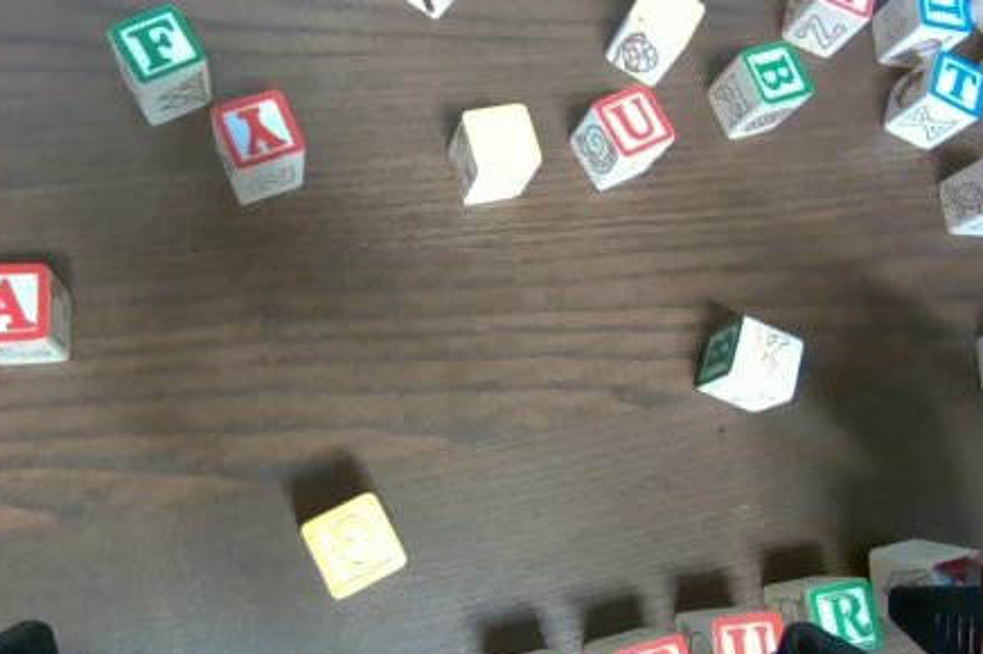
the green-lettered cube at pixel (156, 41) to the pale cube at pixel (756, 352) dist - 28.3 cm
